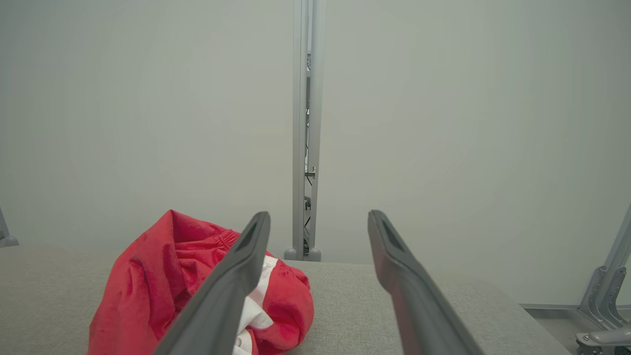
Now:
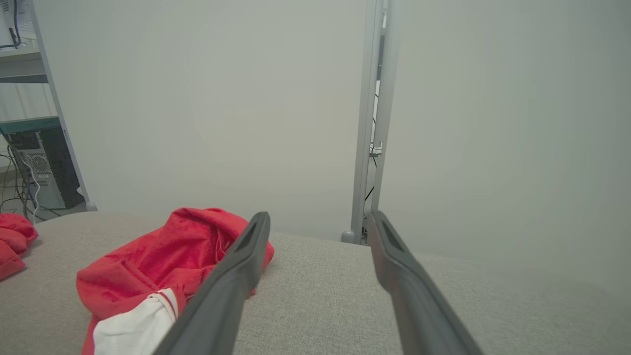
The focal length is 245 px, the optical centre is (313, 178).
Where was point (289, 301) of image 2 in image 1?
hidden
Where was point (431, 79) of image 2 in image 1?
[351, 112]
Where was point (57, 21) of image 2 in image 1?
out of view
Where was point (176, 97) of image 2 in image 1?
[112, 125]
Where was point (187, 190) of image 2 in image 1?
[123, 218]
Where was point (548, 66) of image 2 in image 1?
[440, 102]
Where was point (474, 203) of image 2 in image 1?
[395, 214]
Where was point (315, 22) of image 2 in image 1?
[250, 60]
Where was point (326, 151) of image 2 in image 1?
[266, 174]
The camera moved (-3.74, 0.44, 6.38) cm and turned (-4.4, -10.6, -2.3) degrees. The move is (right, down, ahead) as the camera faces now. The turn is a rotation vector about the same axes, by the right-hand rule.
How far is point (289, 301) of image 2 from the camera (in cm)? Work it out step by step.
Match in image 1: hidden, so can't triangulate
Depth ≈ 28.0 cm
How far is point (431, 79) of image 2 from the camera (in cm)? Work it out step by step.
Match in image 1: (351, 112)
Lens distortion: small
Without the rotation = (351, 112) rotated by (4.4, 10.6, 2.3) degrees = (404, 90)
Shift in x = 404 - 431 = -27 px
Pixels from centre = 404 - 313 = 91 px
Depth = (focal length × move right - pixels from centre × move ahead) / shift = (245 × (-3.74) - 91 × 6.38) / (-27) = (-916.3 - 580.58) / (-27) = -1496.88 / (-27) = 55.4 cm
